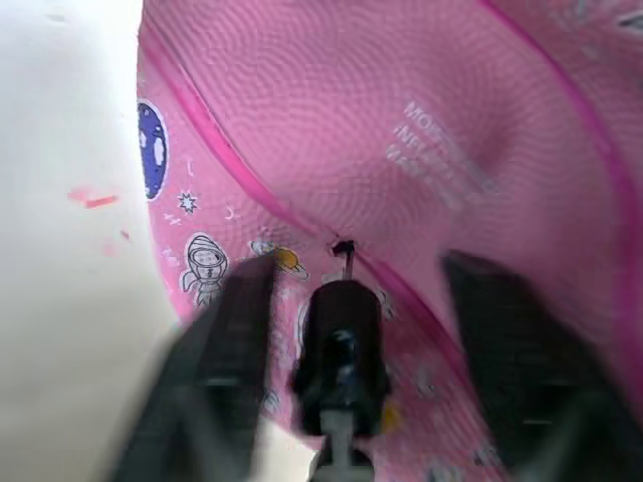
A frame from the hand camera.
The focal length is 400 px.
the depth at point 373,64? 3.2 inches
the depth at point 353,457? 3.1 inches
the depth at point 409,435? 3.7 inches
the depth at point 262,133? 3.6 inches
